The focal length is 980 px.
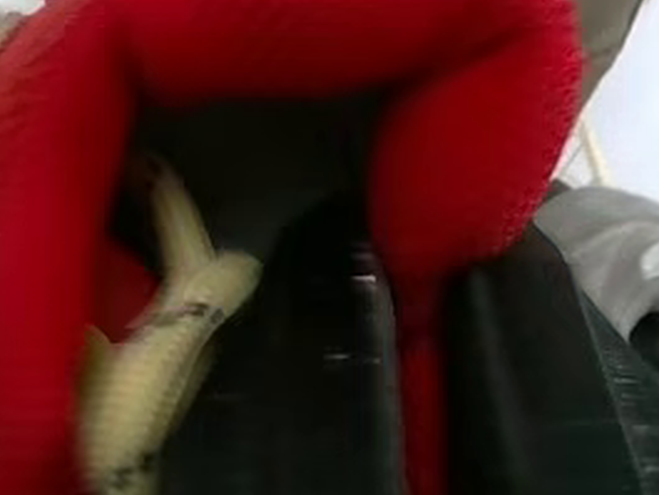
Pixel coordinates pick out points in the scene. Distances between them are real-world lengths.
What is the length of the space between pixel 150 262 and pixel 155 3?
0.068ft

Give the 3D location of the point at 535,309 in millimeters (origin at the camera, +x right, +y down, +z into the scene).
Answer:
(15, 4, 72)

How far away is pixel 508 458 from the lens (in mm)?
65

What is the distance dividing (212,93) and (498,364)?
1.11 inches

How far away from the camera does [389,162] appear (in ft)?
0.250

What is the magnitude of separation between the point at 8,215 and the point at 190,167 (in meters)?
0.017

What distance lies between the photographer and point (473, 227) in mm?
75

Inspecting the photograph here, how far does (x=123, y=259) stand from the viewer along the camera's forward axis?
0.076 m

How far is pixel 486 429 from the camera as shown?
0.222ft

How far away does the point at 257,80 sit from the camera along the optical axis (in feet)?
0.230

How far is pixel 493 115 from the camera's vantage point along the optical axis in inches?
2.84

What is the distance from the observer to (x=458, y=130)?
0.239 feet

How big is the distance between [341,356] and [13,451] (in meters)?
0.023

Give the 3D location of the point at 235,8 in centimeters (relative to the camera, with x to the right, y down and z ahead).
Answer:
(-0.7, -1.7, 6.8)

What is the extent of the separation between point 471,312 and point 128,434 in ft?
0.085

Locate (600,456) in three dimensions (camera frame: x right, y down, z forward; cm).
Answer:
(1.7, 1.3, 6.4)

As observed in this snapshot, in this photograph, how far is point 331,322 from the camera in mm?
72

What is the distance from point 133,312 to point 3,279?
0.039 feet
